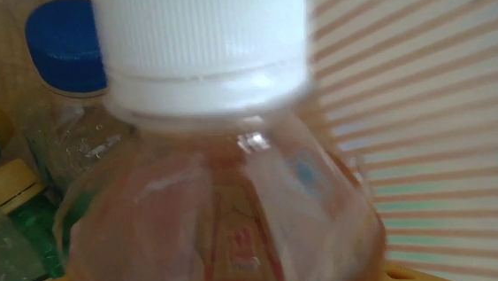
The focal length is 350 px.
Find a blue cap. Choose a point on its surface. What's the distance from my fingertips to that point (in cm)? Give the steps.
Where the fingertips would meet: pixel (235, 275), depth ≈ 9.4 cm
Blue cap: pixel (62, 40), depth ≈ 11.3 cm
Ahead = object depth − fingertip depth = 11.3 − 9.4 = 1.9 cm
Right of the fingertips ≈ -5.7 cm
Down from the fingertips ≈ -7.0 cm
Distance = √(ahead² + right² + down²) = √(1.9² + (-5.7)² + (-7.0)²) = 9.2 cm
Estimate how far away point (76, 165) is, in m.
0.14
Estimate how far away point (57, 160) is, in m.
0.14
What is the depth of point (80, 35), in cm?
11.6
